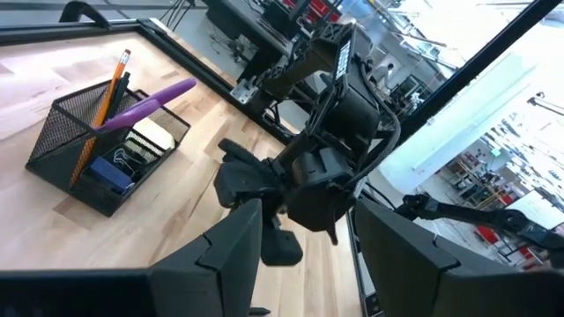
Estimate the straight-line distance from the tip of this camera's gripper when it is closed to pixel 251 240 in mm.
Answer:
33

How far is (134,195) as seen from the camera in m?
0.372

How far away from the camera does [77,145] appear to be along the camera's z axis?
30.3 cm

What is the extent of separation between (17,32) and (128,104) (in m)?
0.220

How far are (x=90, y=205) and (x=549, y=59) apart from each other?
4.936 meters

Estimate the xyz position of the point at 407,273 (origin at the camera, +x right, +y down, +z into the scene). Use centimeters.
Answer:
(3.1, 2.8, 7.1)

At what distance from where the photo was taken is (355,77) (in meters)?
0.318

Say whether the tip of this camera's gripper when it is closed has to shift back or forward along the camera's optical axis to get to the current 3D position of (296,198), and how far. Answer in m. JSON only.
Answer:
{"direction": "forward", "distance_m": 0.153}

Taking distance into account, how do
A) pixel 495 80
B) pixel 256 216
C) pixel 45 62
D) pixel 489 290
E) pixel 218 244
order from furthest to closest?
pixel 495 80, pixel 45 62, pixel 256 216, pixel 218 244, pixel 489 290

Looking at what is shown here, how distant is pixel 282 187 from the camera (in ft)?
1.080

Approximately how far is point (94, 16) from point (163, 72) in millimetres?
174

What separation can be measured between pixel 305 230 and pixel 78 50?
52.2 cm

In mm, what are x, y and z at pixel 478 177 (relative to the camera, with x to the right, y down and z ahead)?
(3071, 243, 4471)

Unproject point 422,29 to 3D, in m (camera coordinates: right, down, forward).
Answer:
(2.034, -1.956, 4.173)

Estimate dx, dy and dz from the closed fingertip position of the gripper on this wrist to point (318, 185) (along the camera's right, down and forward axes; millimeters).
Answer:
(20, 2, 147)

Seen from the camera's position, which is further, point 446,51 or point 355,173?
point 446,51

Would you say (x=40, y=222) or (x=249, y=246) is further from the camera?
(x=40, y=222)

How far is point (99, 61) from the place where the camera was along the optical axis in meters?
0.508

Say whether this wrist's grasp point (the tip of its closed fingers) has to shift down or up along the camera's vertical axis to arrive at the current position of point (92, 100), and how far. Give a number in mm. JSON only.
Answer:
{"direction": "up", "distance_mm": 93}

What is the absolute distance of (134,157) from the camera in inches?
15.38

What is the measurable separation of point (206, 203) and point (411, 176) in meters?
4.319

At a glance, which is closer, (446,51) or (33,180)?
(33,180)

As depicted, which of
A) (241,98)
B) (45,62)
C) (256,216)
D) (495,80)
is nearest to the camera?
(256,216)

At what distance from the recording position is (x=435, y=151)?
4.050 meters

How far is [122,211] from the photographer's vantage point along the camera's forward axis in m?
0.348

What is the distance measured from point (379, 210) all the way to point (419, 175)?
4.588 m

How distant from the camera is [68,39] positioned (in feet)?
1.614
